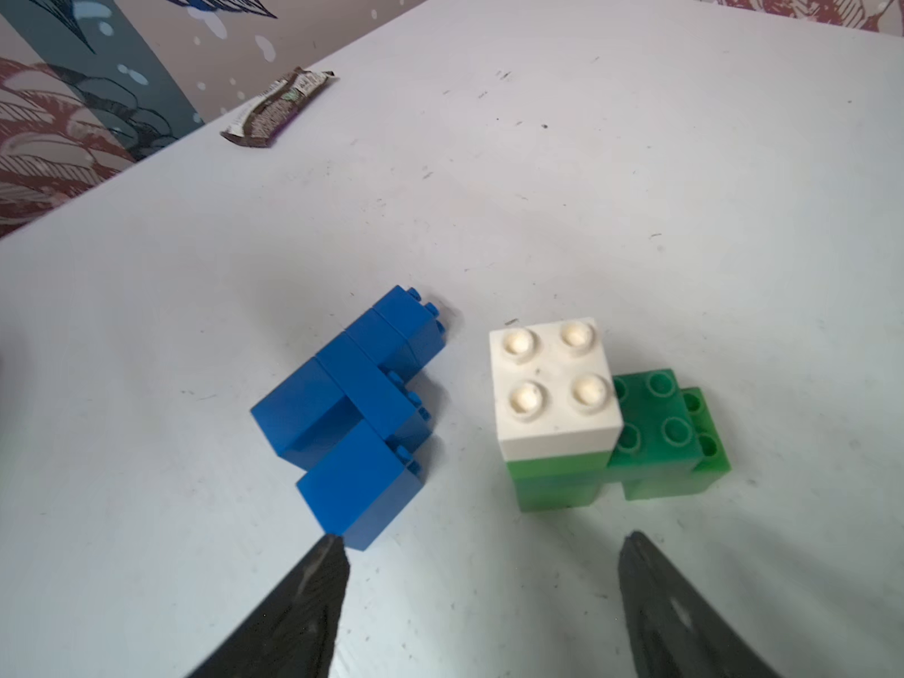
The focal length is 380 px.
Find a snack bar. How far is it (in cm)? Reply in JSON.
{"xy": [277, 111], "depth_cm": 38.6}
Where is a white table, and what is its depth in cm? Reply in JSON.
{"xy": [764, 235], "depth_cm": 23.9}
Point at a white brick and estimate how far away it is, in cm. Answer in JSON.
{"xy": [554, 388], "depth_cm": 10.3}
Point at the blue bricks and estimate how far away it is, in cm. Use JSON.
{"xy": [353, 411], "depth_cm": 19.2}
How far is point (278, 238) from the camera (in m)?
0.30
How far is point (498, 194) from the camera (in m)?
0.29
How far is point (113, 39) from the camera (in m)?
0.39
